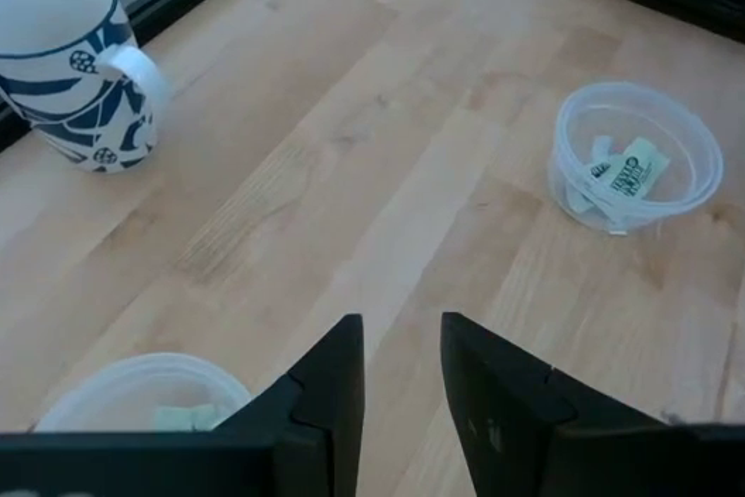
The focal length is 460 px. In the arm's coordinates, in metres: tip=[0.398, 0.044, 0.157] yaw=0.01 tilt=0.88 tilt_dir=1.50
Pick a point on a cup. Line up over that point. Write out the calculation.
Cup: pixel (47, 40)
Going straight down, the gripper lands at: (346, 430)
Offset right in the image ≈ -0.166 m
Offset up in the image ≈ 0.174 m
Image right, in the arm's axes = (cos(yaw), sin(yaw)) = (cos(0.01), sin(0.01)) = (1.000, 0.010)
Image up, in the arm's axes = (-sin(yaw), cos(yaw)) = (-0.010, 1.000)
Move = offset right × image right + offset up × image up = -0.166 × (1.000, 0.010) + 0.174 × (-0.010, 1.000) = (-0.168, 0.172) m
New position = tip + move = (0.398, 0.044) + (-0.168, 0.172) = (0.230, 0.216) m
Distance to move = √((-0.168)² + 0.172²) = 0.240 m
Lined up already (within 0.02 m)? 0.240 ≥ 0.02, so no
